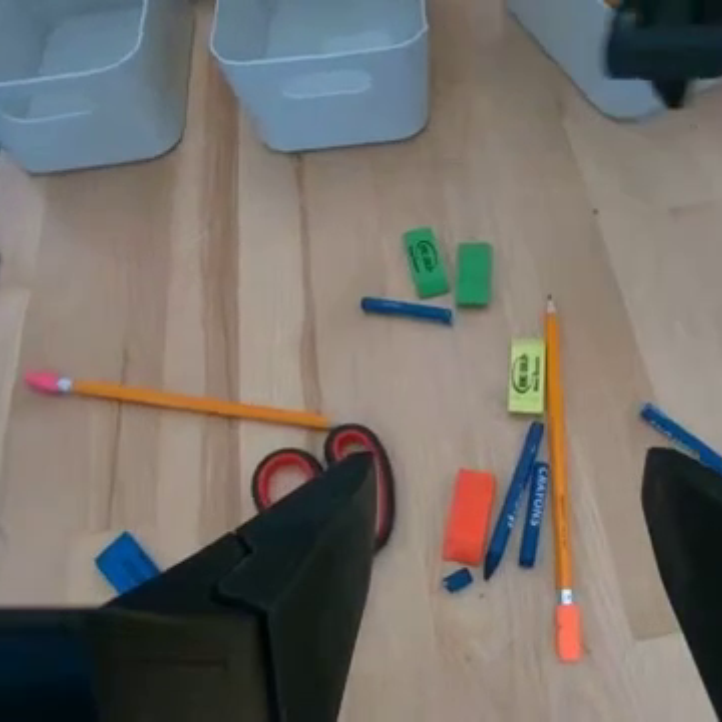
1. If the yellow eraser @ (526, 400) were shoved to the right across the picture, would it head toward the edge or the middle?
The edge
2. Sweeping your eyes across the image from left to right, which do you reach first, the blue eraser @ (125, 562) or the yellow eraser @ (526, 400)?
The blue eraser
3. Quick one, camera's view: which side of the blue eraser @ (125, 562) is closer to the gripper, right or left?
Right
